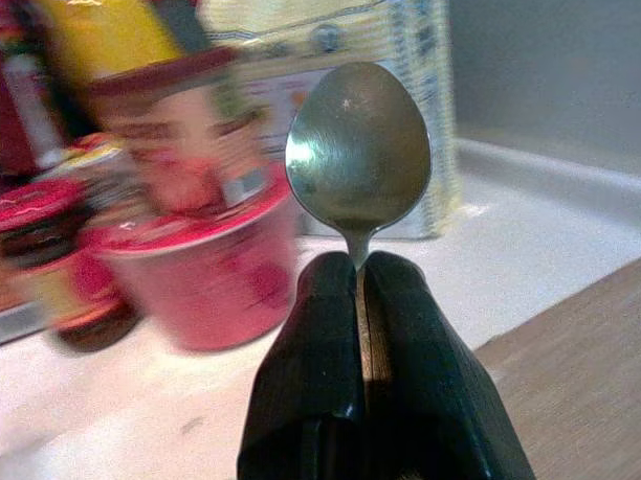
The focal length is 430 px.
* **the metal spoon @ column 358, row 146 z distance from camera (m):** 0.123
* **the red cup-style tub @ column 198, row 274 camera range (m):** 0.233
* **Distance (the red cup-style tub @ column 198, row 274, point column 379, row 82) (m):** 0.151
